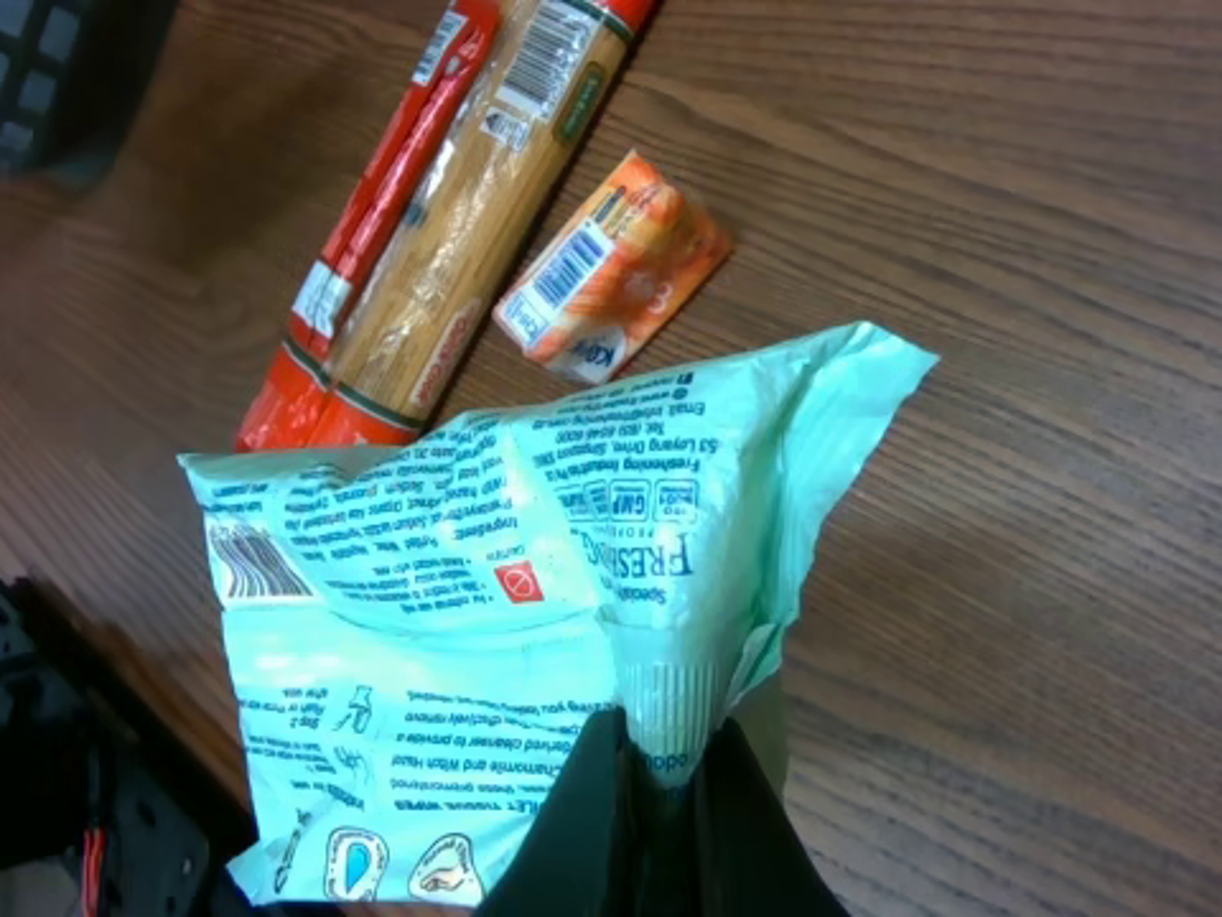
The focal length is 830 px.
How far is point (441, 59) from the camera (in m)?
0.330
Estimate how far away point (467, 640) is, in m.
0.108
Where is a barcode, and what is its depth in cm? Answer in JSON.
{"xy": [540, 64], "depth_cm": 31.9}
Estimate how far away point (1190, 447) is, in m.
0.230
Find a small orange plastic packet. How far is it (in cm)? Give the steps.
Location: (637, 250)
Opposite edges: (538, 359), (685, 197)
Span in the image = sqrt((685 - 538)**2 + (359 - 197)**2) = 219 px
True span ~ 7.2 cm
Depth = focal length * true span / span in the image = 830 * 7.2 / 219 = 27.3 cm
